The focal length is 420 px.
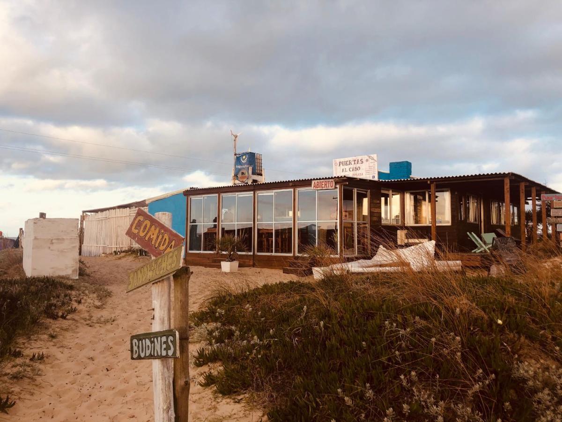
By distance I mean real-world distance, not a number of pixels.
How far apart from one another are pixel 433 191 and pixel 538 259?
24.3ft

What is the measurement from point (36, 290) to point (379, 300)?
7.02 m

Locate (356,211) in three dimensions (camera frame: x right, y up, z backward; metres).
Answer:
(2.66, -0.02, -14.69)

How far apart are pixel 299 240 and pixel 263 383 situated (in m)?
10.1

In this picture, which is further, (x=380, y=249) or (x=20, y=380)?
(x=380, y=249)

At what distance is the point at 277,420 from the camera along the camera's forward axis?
3668 mm

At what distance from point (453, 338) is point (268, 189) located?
11.6m

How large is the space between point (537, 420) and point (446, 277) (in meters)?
2.42

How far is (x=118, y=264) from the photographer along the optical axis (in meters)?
18.1

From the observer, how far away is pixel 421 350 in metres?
4.07

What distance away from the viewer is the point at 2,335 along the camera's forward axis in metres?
6.13

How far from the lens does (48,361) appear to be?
19.9 feet

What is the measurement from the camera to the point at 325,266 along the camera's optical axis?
7.73 metres

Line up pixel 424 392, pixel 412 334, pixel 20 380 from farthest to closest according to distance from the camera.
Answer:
pixel 20 380, pixel 412 334, pixel 424 392

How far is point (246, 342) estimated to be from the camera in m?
5.34

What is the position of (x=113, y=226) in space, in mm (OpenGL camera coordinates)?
(-9434, -858, -23547)

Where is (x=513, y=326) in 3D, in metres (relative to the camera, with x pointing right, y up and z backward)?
(2.38, -1.18, -4.28)

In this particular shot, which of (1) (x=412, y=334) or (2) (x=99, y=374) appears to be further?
(2) (x=99, y=374)

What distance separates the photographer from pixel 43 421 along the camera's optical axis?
4582 mm

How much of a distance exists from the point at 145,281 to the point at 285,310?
324 centimetres

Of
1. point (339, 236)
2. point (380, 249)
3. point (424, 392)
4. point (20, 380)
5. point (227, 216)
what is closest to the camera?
point (424, 392)

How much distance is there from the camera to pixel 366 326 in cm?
471

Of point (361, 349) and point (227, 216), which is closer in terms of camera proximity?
point (361, 349)
